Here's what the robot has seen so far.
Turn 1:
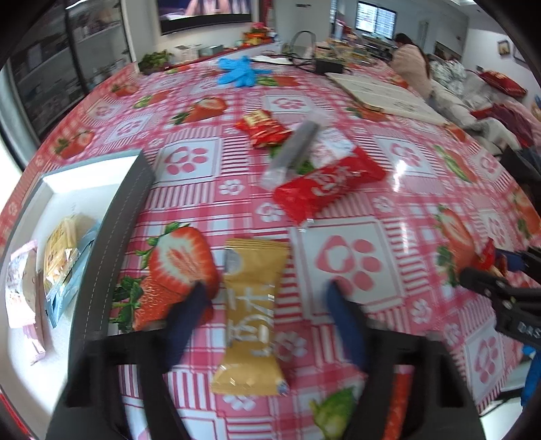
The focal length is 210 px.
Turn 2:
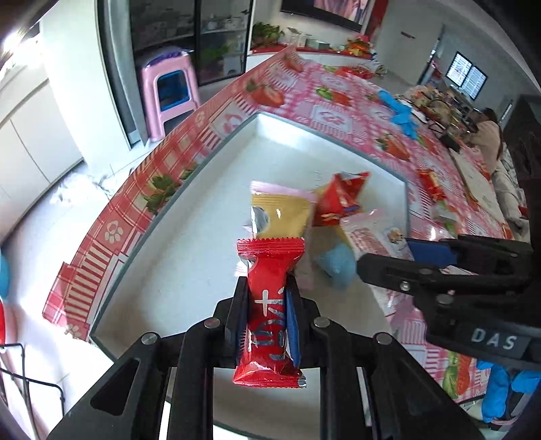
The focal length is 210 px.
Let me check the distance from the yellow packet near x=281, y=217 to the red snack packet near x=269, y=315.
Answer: 61 mm
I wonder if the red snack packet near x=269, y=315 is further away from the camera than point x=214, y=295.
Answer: Nope
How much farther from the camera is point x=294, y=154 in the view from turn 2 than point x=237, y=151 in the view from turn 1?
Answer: 49 mm
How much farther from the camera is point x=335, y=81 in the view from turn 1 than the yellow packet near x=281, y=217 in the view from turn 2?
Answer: 193 mm
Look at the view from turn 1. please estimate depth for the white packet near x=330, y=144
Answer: 170 mm
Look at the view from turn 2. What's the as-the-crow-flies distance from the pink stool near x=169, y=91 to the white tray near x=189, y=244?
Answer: 1230 mm
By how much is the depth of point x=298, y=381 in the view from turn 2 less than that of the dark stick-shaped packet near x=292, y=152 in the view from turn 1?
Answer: 78 mm
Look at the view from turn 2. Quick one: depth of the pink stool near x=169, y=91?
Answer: 927 mm
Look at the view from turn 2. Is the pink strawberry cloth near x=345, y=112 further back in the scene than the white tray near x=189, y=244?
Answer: Yep
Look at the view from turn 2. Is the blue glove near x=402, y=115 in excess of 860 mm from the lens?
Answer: Nope
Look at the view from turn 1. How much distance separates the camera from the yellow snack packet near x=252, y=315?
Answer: 99 mm
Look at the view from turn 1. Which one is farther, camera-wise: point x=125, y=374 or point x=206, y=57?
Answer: Point x=206, y=57
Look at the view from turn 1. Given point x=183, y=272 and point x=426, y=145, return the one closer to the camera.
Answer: Point x=183, y=272
